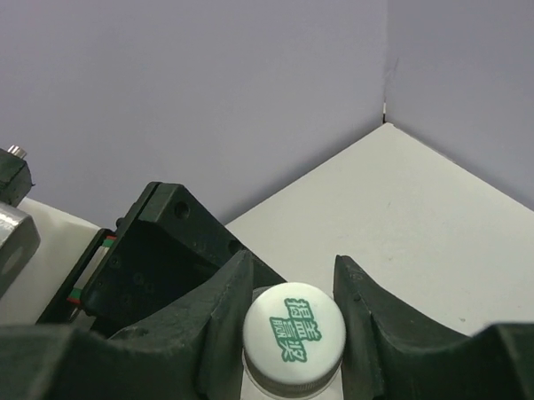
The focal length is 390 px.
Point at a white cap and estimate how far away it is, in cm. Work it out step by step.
Position in the image: (294, 324)
Opposite edges: (294, 283), (294, 398)
Size in the image = 398 − 283 = 115 px
Real size ≈ 3.1 cm
Depth = focal length × real size / size in the image = 390 × 3.1 / 115 = 10.5 cm
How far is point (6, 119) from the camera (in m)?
0.477
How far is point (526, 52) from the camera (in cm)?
59.9
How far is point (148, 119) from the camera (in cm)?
59.4
